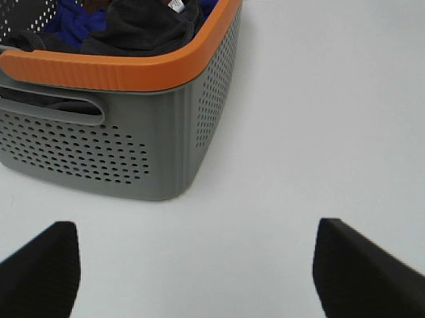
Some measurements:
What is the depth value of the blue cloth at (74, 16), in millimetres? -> The camera is 522 millimetres from the blue cloth at (74, 16).
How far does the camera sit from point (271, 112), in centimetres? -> Close to 51.6 centimetres.
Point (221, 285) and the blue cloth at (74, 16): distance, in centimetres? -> Straight line: 39.1 centimetres.
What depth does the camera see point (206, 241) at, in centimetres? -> Roughly 39.7 centimetres.
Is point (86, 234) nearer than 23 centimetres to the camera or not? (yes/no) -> no
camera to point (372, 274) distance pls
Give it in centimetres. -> Around 9.0 centimetres.
